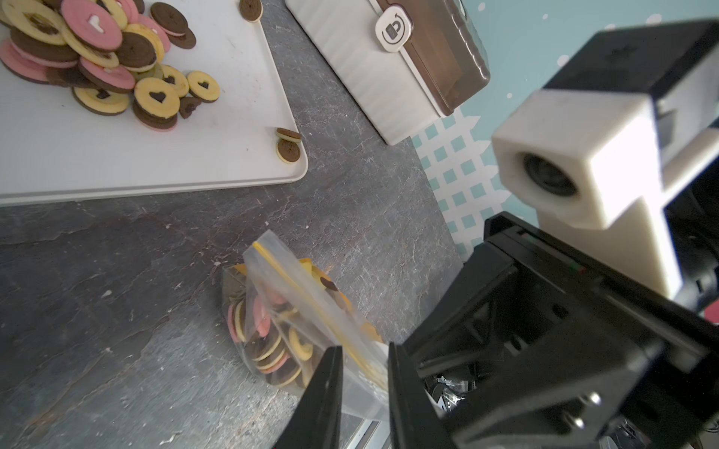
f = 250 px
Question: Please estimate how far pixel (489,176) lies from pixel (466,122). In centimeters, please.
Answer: 13cm.

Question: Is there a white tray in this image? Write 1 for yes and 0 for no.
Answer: 1

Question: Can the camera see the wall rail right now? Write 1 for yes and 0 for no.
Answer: 0

